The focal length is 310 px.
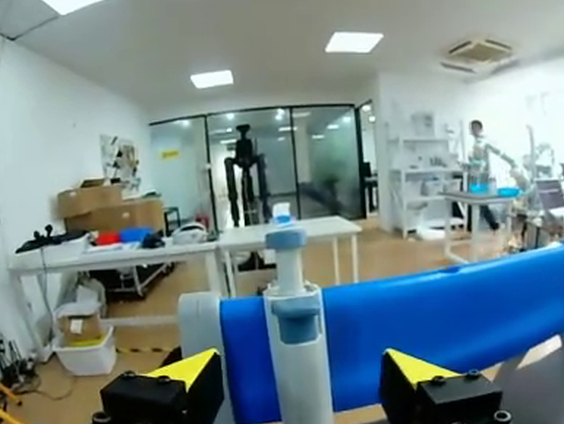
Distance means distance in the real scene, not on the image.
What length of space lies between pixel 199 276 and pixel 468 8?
13.289ft

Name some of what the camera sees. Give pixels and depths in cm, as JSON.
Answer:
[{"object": "blue stand", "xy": [446, 319], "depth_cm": 15.0}]

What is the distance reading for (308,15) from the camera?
2617 mm

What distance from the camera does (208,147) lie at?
18.637ft

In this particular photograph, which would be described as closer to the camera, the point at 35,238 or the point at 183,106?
the point at 35,238

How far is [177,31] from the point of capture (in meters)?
2.634

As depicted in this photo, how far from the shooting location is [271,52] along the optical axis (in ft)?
11.675

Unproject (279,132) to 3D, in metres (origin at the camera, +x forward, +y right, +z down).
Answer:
(5.689, -0.063, -1.477)

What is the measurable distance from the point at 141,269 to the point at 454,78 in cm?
531.6

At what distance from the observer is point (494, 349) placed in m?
0.149

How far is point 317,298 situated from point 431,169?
470.4cm

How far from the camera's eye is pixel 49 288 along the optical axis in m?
2.165

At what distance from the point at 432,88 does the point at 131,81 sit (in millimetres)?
4507

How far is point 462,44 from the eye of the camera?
298.2cm

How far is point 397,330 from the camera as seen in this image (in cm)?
14.8

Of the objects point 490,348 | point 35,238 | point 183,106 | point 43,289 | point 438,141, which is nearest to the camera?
point 490,348

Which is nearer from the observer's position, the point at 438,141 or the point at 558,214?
the point at 558,214

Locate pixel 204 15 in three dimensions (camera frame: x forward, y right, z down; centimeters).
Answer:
(241.0, -73.6, -183.1)
